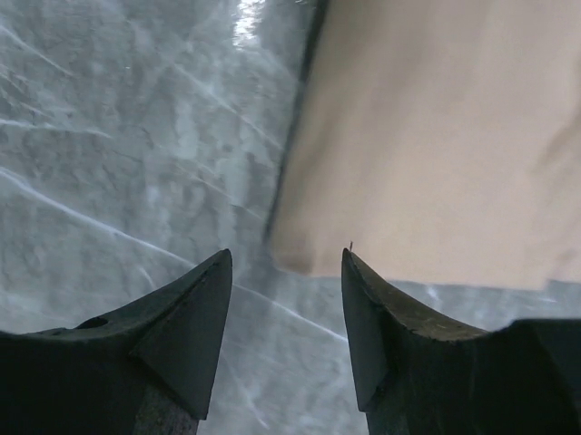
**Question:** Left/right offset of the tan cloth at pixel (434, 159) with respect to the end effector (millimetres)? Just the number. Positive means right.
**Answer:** 84

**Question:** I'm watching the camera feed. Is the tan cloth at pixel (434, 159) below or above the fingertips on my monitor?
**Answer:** above

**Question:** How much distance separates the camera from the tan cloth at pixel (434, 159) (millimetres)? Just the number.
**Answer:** 208

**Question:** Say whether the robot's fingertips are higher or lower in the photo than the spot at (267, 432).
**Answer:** higher

